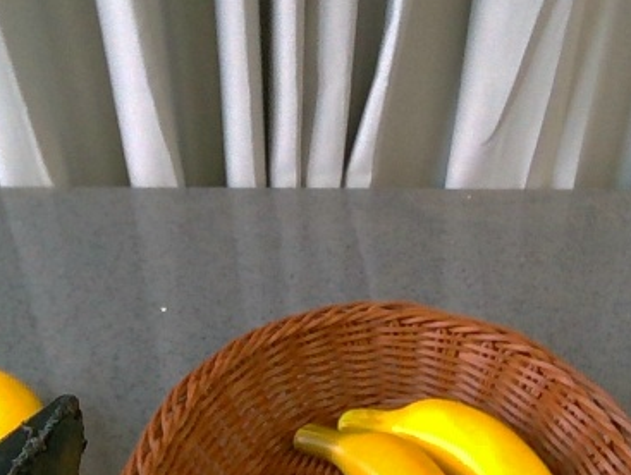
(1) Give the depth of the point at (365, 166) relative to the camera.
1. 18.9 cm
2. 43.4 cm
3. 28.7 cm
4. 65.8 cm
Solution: 4. 65.8 cm
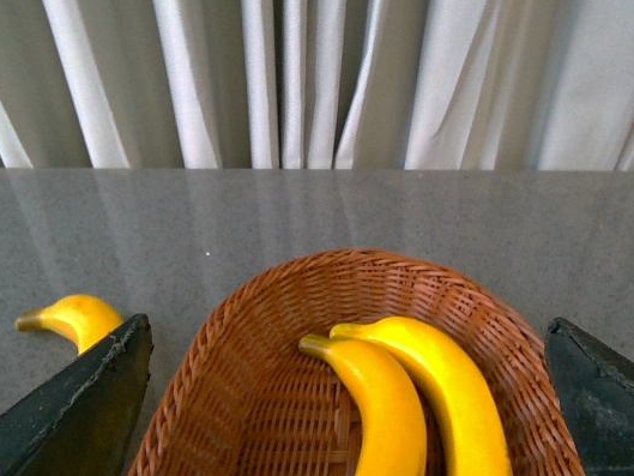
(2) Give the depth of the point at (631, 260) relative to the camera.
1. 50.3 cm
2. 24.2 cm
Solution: 1. 50.3 cm
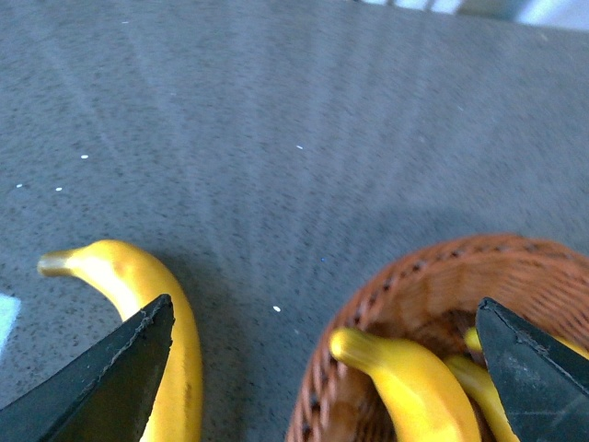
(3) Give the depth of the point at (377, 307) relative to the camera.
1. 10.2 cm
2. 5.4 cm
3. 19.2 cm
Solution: 3. 19.2 cm
